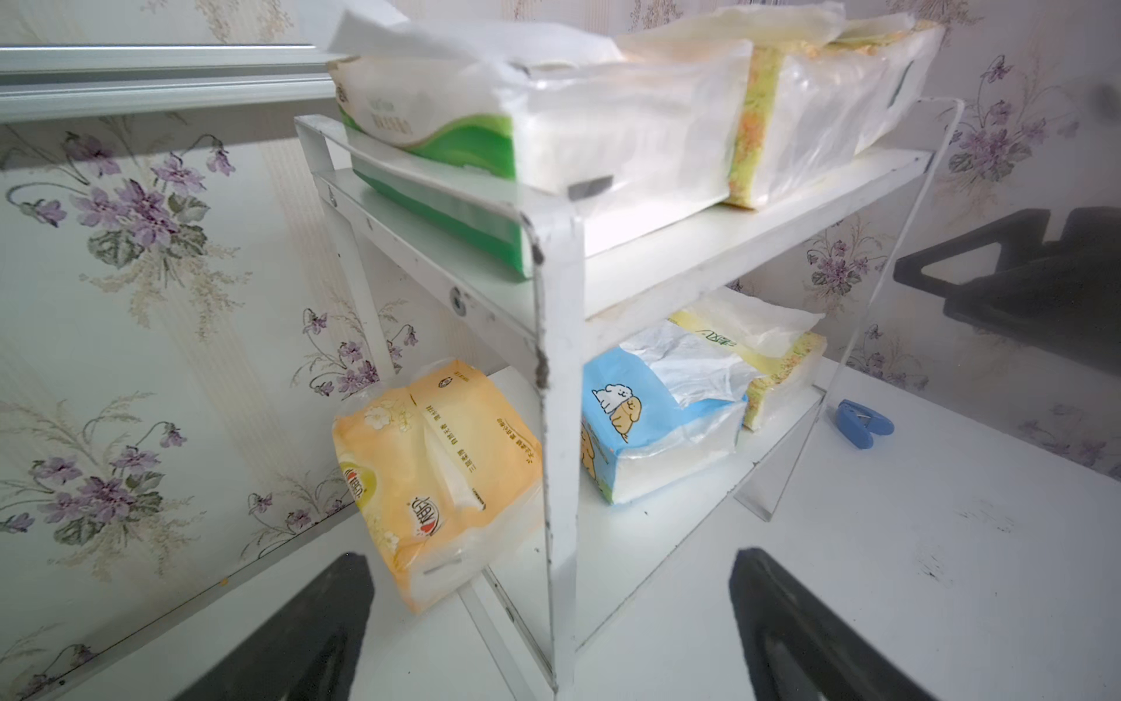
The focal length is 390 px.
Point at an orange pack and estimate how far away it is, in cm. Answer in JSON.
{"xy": [438, 472], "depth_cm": 22.6}
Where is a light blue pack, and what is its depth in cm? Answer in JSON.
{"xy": [636, 438], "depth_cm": 22.9}
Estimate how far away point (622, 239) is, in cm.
11.9
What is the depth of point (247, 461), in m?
0.373
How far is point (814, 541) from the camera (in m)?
0.398
